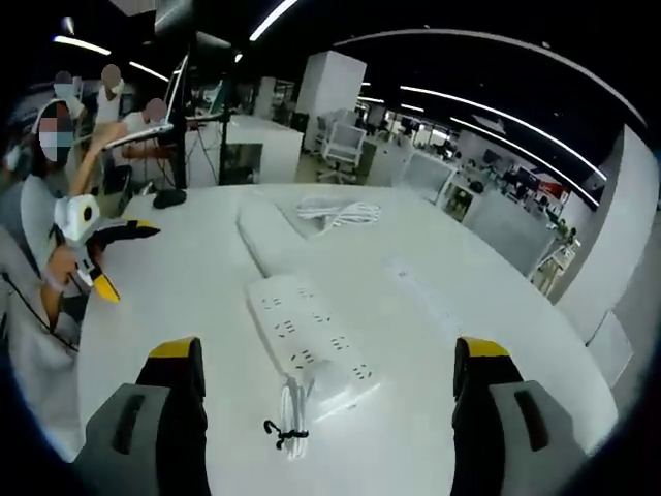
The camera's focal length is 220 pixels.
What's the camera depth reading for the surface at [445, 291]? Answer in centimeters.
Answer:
42.1
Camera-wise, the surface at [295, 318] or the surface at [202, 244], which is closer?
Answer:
surface at [295, 318]
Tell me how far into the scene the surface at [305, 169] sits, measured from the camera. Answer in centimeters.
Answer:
307.9
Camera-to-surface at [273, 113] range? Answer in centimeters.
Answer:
428.3
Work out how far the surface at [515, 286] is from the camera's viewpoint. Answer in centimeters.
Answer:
51.7
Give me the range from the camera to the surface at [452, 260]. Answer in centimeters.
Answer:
54.1
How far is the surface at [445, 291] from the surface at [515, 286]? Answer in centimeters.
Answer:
37.6
